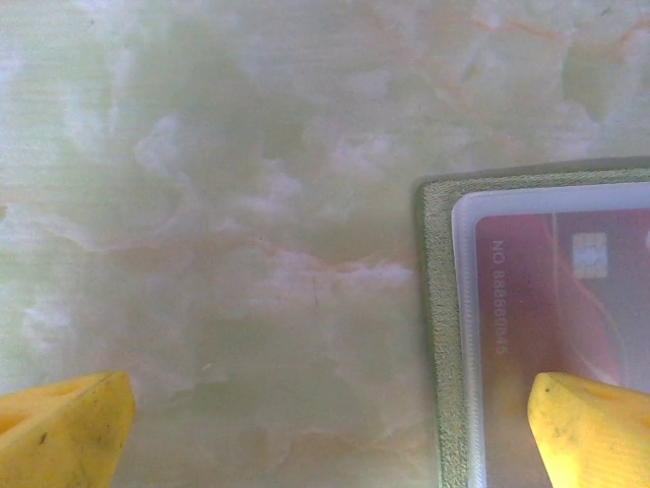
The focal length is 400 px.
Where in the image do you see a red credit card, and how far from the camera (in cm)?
(559,305), 10.1 cm

